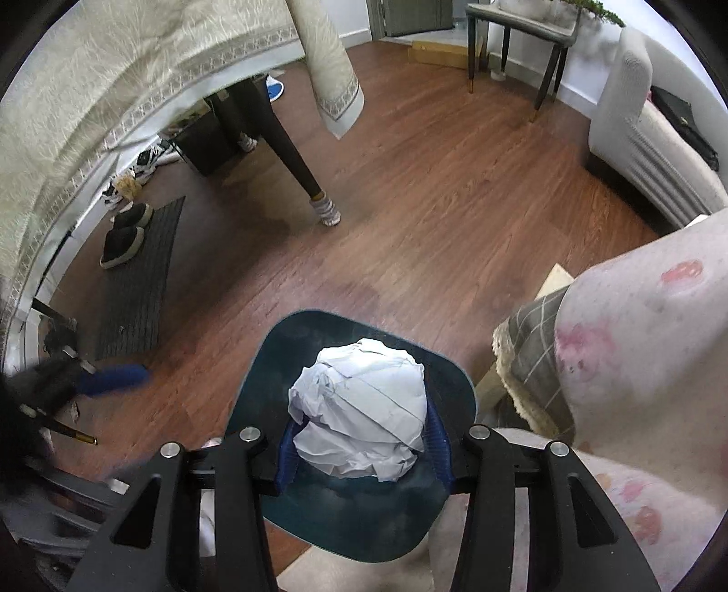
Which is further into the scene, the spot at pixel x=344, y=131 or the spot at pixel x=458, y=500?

the spot at pixel x=344, y=131

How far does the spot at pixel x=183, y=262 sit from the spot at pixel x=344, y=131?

about 61.5 cm

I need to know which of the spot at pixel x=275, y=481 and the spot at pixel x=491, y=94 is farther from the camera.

the spot at pixel x=491, y=94

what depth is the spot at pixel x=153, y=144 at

about 89.1 cm

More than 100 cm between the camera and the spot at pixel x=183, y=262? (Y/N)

N

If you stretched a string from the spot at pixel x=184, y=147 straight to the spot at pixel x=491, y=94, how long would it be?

about 123.4 cm

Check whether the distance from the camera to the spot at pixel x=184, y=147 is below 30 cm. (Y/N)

N

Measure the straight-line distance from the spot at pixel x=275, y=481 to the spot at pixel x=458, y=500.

about 17.4 cm

